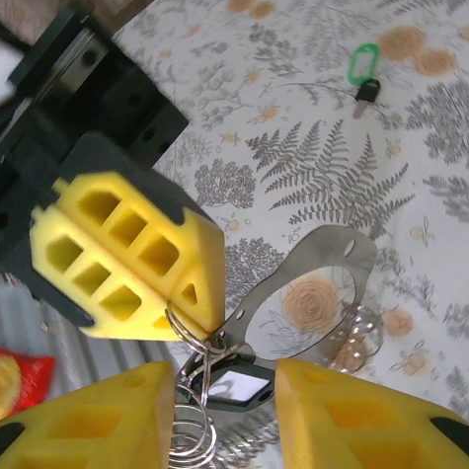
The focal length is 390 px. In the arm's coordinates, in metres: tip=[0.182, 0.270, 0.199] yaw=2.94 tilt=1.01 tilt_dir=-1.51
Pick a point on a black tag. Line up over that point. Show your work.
Black tag: at (242, 383)
Going straight down, the gripper lands at: (335, 419)
Error right in the picture ≈ -0.009 m
Error up in the picture ≈ 0.004 m
Picture right, in the arm's axes = (cos(yaw), sin(yaw)) = (cos(2.94), sin(2.94)) = (-0.980, 0.200)
Picture up, in the arm's axes = (-sin(yaw), cos(yaw)) = (-0.200, -0.980)
Move = error right × picture right + error up × picture up = -0.009 × (-0.980, 0.200) + 0.004 × (-0.200, -0.980) = (0.008, -0.006) m
New position = tip + move = (0.182, 0.270) + (0.008, -0.006) = (0.190, 0.264) m
Distance to move = √(0.008² + (-0.006)²) = 0.010 m
Lined up already (within 0.02 m)? 0.010 < 0.02, so yes
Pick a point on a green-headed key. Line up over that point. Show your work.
Green-headed key: at (361, 66)
Going straight down, the gripper lands at: (335, 419)
Error right in the picture ≈ 0.072 m
Error up in the picture ≈ 0.287 m
Picture right, in the arm's axes = (cos(yaw), sin(yaw)) = (cos(2.94), sin(2.94)) = (-0.980, 0.200)
Picture up, in the arm's axes = (-sin(yaw), cos(yaw)) = (-0.200, -0.980)
Move = error right × picture right + error up × picture up = 0.072 × (-0.980, 0.200) + 0.287 × (-0.200, -0.980) = (-0.128, -0.267) m
New position = tip + move = (0.182, 0.270) + (-0.128, -0.267) = (0.054, 0.003) m
Distance to move = √((-0.128)² + (-0.267)²) = 0.296 m
Lined up already (within 0.02 m)? 0.296 ≥ 0.02, so no
